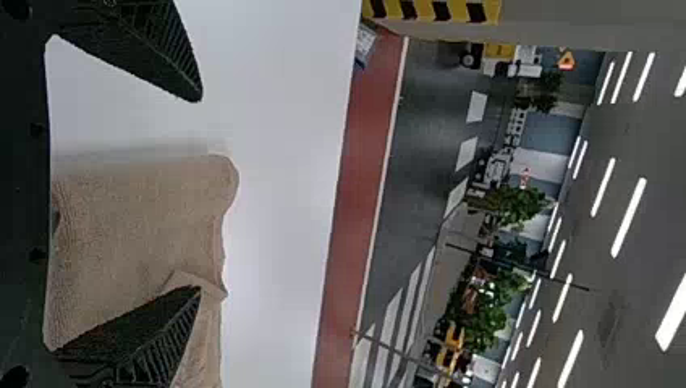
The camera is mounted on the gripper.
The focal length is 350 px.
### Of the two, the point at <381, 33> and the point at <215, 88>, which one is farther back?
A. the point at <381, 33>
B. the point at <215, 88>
A. the point at <381, 33>

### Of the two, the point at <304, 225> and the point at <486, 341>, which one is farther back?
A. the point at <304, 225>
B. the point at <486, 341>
B. the point at <486, 341>

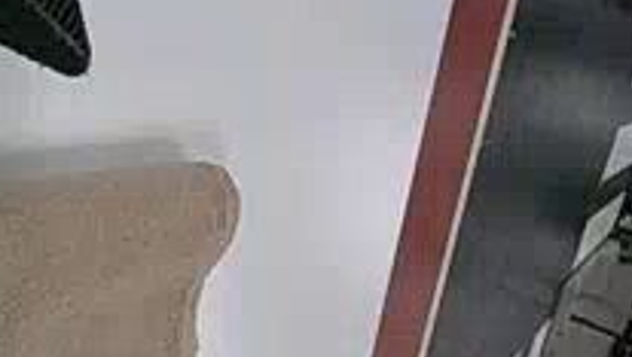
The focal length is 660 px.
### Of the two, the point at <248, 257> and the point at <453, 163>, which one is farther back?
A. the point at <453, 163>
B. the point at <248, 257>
A. the point at <453, 163>

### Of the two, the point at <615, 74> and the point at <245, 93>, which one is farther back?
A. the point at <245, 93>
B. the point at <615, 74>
B. the point at <615, 74>

